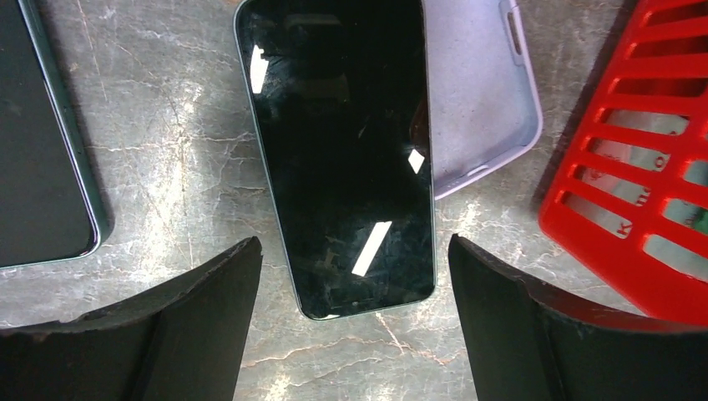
Is the gripper to the right of the red basket @ (654, 79)? Write 1 for yes and 0 for no. 0
With fingertips that can travel 15cm in a straight line, would the gripper manage to reach the phone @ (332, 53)? Write 1 for yes and 0 for no. 1
